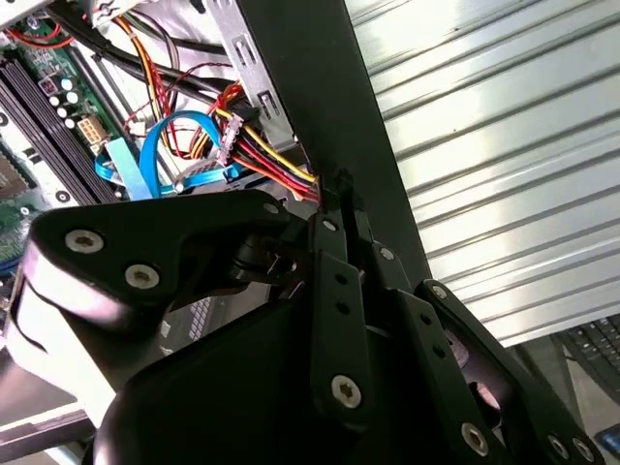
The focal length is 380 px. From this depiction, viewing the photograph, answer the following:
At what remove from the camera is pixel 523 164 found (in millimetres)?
356

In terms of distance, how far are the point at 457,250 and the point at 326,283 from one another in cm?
34.8

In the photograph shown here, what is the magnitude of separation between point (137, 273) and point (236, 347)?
0.078 feet

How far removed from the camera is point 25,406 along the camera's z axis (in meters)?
0.272

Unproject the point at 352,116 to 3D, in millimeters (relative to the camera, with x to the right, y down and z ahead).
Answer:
(18, -47, 158)

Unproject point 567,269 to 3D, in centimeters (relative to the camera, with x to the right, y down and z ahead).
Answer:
(28.5, 4.3, 41.9)

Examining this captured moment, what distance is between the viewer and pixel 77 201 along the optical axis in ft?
1.109

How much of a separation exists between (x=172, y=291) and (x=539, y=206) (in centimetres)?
40.0

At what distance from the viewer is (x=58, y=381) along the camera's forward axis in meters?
0.076

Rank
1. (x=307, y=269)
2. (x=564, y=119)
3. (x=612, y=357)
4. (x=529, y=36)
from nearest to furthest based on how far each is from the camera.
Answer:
(x=307, y=269), (x=529, y=36), (x=564, y=119), (x=612, y=357)

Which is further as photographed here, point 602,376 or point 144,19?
point 602,376

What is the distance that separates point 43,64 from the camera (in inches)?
11.14

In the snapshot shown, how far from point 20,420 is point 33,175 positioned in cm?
19.4

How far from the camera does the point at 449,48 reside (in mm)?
304

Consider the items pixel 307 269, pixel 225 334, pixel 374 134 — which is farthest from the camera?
pixel 374 134

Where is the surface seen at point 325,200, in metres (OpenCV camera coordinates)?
(0.006, -0.011, 0.141)

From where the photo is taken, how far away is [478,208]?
379 mm

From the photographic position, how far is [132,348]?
72 millimetres

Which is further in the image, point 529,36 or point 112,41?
point 529,36

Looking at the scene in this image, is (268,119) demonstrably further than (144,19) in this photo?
No

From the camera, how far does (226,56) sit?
0.293 metres

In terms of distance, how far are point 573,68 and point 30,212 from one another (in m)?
0.488

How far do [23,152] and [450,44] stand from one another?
358mm
